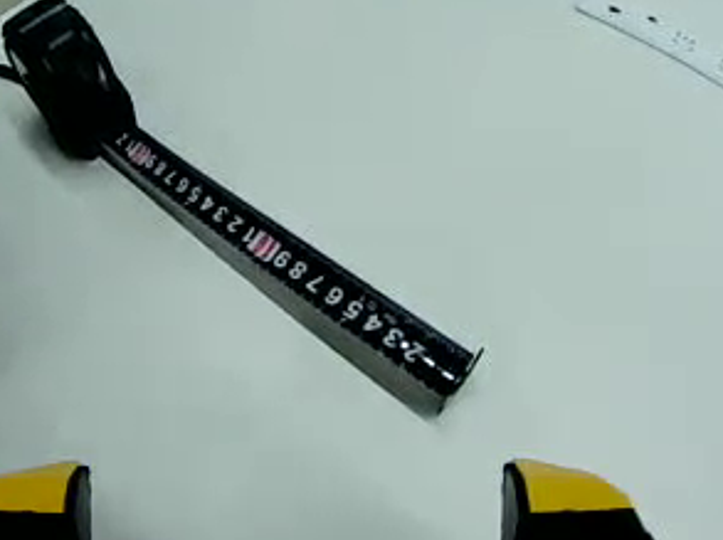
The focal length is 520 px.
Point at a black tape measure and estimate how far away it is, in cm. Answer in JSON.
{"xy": [65, 72], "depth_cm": 25.6}
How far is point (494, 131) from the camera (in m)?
0.27
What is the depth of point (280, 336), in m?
0.21
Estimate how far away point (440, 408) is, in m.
0.19
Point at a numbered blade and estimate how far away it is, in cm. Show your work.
Position in the image: (346, 311)
Edges: (266, 292), (301, 239)
Span in pixels = sqrt((301 - 266)^2 + (292 - 239)^2) = 64 px
True span ≈ 2.7 cm
Distance = focal length * true span / span in pixels = 520 * 2.7 / 64 = 21.9 cm
